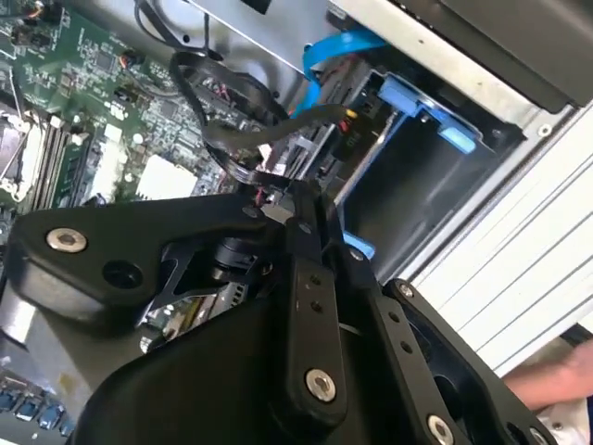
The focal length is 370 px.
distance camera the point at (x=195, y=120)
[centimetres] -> 30.6 centimetres.
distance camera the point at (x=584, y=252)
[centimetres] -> 35.7 centimetres.
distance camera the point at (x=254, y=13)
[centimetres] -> 19.3 centimetres.
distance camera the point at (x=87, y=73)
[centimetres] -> 29.7 centimetres.
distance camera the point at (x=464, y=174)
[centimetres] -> 18.4 centimetres.
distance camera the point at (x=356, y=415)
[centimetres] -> 7.1 centimetres.
